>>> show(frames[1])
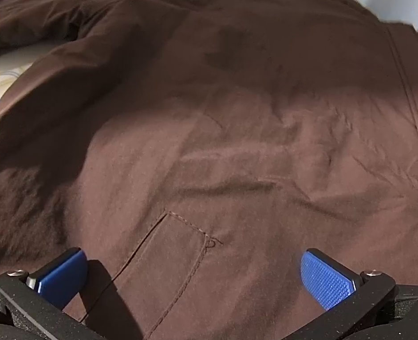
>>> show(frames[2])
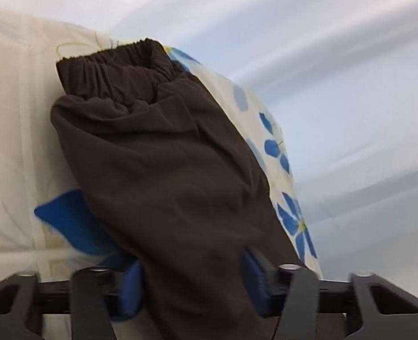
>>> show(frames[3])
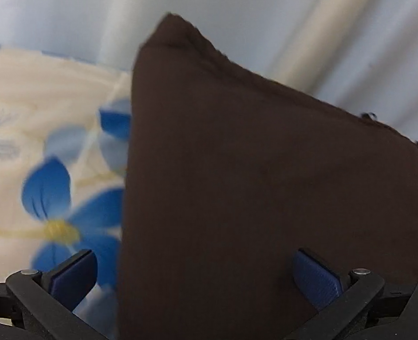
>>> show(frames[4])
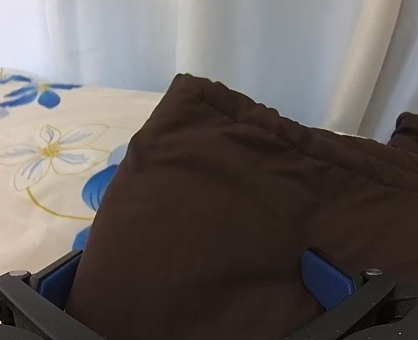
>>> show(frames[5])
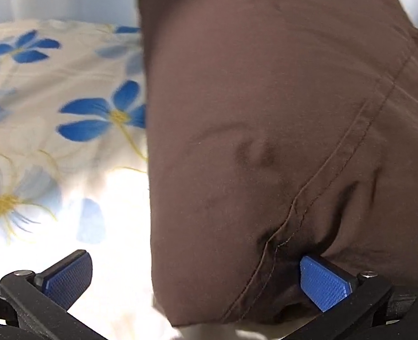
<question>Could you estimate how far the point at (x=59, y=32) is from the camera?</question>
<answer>39.5 cm.</answer>
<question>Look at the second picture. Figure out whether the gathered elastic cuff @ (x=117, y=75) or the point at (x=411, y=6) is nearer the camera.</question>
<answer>The gathered elastic cuff @ (x=117, y=75).</answer>
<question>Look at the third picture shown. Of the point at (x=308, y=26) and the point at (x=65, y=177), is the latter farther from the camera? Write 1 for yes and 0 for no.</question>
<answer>0</answer>
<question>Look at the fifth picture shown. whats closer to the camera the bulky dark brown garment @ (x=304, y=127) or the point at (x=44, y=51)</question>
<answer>The bulky dark brown garment @ (x=304, y=127).</answer>
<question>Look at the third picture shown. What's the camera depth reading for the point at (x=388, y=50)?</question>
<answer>40.9 cm.</answer>
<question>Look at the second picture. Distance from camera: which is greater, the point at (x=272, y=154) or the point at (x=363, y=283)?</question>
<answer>The point at (x=272, y=154).</answer>
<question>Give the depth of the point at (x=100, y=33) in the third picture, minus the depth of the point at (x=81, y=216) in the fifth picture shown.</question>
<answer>13.2 cm.</answer>
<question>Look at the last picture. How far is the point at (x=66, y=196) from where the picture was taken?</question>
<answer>22.2 cm.</answer>
